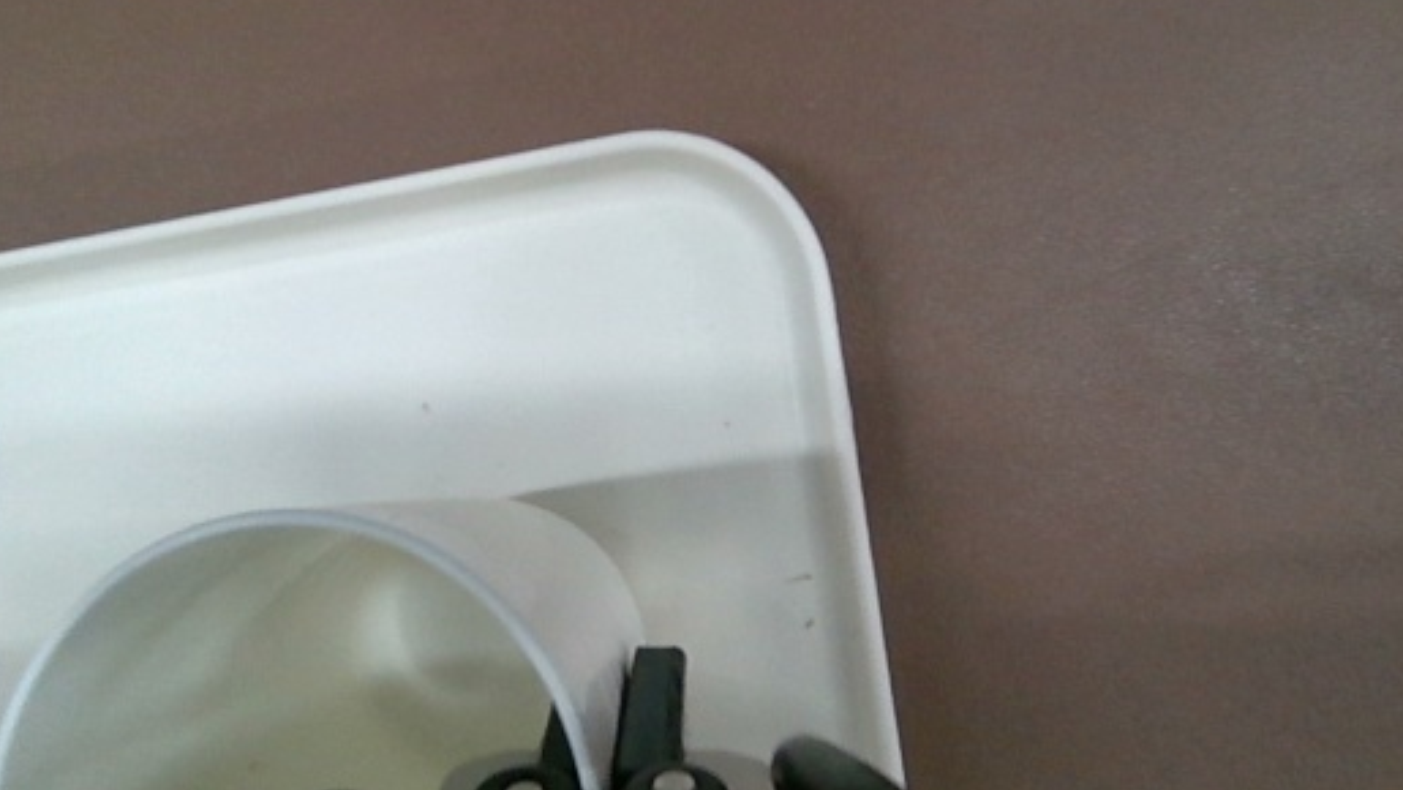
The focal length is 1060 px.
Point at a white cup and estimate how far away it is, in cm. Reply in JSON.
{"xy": [268, 660], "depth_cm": 17.4}
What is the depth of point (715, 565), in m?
0.198
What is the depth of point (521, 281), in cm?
20.8
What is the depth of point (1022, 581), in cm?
19.2
